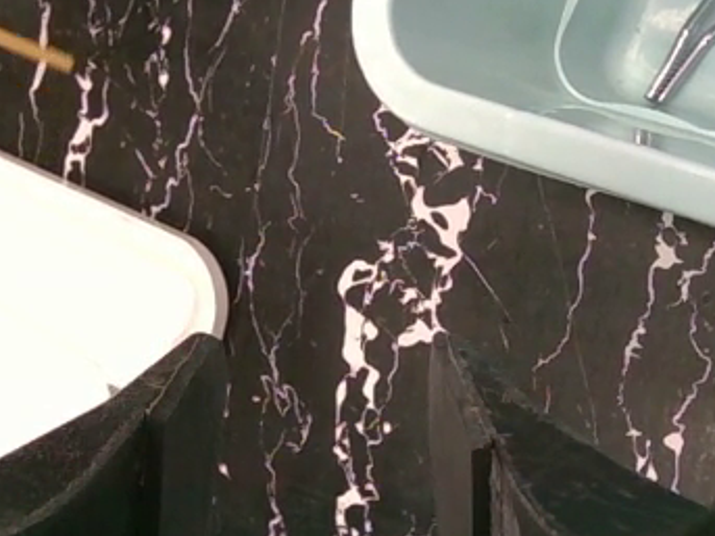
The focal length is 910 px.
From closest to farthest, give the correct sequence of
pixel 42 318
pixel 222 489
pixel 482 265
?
pixel 482 265 → pixel 222 489 → pixel 42 318

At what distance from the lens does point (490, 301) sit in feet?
1.214

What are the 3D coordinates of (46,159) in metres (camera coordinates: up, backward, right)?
(0.061, -0.504, -0.173)

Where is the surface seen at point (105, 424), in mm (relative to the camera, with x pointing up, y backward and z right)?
(-18, -103, -29)

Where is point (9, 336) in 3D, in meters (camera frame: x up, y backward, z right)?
(-0.040, -0.525, -0.201)

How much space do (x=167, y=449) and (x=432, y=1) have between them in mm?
162

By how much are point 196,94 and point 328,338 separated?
138mm

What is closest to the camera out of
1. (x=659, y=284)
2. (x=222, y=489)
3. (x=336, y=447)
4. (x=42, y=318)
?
(x=659, y=284)

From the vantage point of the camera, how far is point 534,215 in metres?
0.358

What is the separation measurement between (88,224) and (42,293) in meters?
0.057

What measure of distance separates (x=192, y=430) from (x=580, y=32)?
23.4 centimetres

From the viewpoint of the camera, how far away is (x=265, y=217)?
42.7 centimetres

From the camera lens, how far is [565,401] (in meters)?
0.357

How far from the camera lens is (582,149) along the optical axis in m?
0.194

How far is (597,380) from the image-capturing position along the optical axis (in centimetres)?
34.9

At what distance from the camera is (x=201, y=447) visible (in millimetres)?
133

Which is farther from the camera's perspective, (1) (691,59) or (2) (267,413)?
(2) (267,413)

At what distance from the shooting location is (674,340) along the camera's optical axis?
0.333 meters

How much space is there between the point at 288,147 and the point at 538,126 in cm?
23.1

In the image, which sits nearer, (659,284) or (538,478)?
(538,478)

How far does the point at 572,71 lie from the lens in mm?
310

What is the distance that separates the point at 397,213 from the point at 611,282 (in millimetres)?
97

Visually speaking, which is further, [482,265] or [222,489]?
[222,489]
